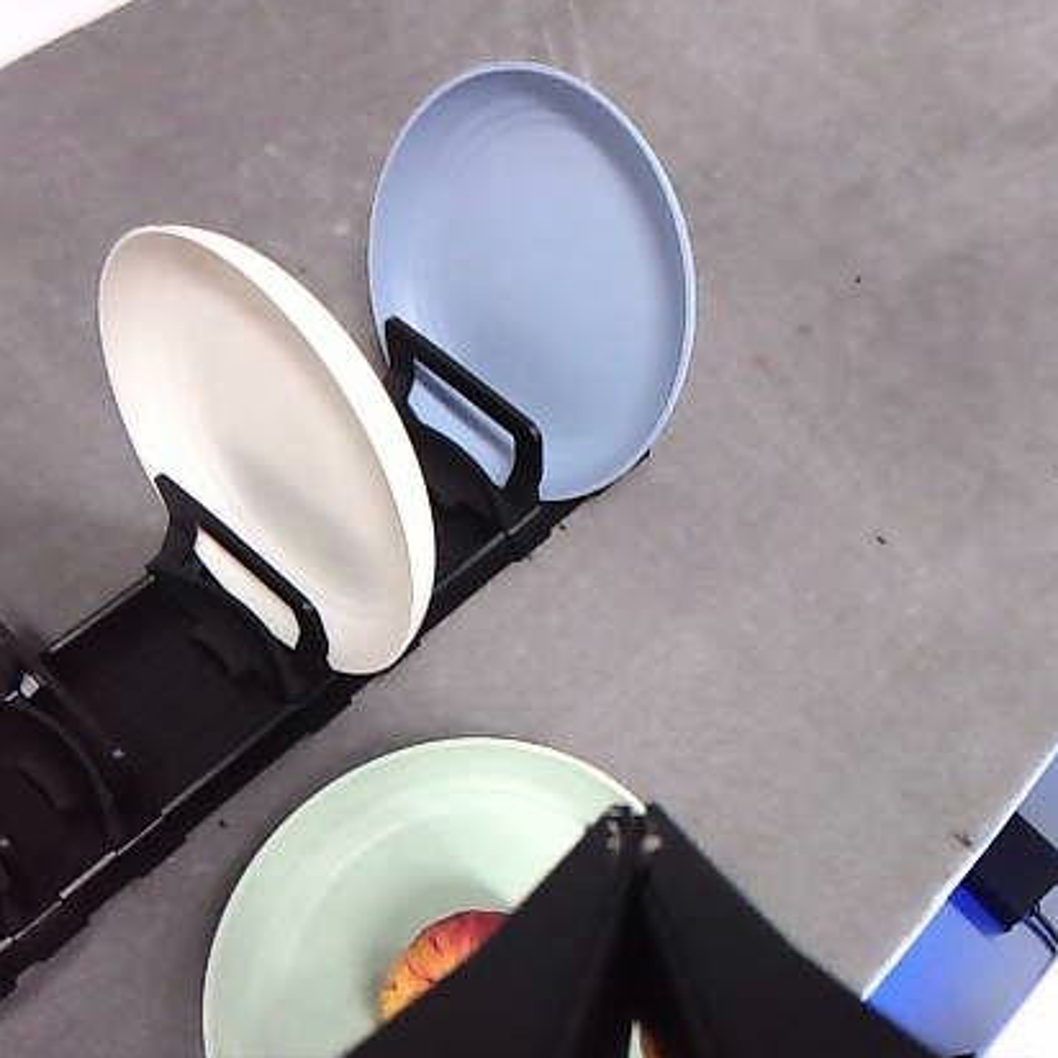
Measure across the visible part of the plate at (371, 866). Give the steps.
Real span ≈ 17.3 cm
Edges: (204, 1030), (540, 748)
Span in pixels = √((540 - 204)² + (1030 - 748)²) = 439 px
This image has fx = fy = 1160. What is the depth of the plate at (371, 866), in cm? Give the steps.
Distance = focal length × real span / span in pixels = 1160 × 17.3 / 439 = 45.7 cm
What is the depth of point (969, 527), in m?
0.601
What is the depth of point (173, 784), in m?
0.509
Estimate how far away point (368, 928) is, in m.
0.496
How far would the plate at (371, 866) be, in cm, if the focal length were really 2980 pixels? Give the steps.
Distance = focal length × real span / span in pixels = 2980 × 17.3 / 439 = 117.4 cm
